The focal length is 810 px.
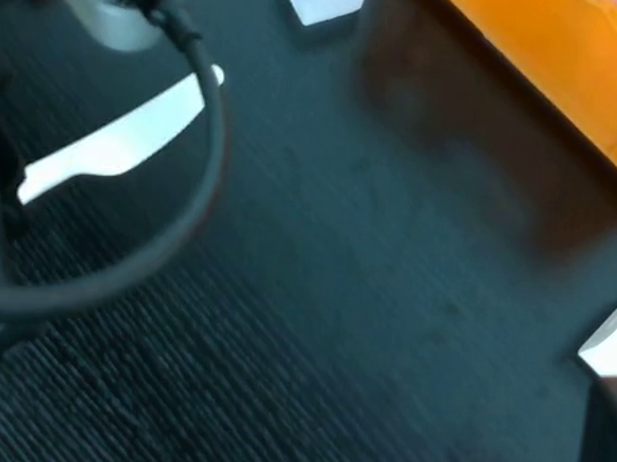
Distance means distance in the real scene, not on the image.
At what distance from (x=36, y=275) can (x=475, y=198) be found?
0.20 meters

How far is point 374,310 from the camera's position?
1.198 ft

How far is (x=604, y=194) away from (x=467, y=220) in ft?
0.24

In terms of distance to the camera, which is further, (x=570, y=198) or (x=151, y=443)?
(x=570, y=198)

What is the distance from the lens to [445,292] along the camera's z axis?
37.4 centimetres

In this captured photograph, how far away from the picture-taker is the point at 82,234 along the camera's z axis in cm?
35.1

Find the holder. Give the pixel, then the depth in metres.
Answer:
(539,54), 0.397 metres

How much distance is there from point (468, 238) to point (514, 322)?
44 millimetres

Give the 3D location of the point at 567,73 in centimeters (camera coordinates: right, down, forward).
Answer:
(12.5, -7.6, 39.0)

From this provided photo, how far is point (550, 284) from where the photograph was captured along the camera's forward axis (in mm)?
384

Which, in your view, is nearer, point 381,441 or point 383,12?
point 381,441

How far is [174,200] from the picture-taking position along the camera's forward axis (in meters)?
0.36

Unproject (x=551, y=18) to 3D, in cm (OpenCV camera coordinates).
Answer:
(11.3, -9.9, 37.7)

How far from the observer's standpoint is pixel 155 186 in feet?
1.19

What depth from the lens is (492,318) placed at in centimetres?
37.3

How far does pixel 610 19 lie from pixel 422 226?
12.2 cm

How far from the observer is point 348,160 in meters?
0.39
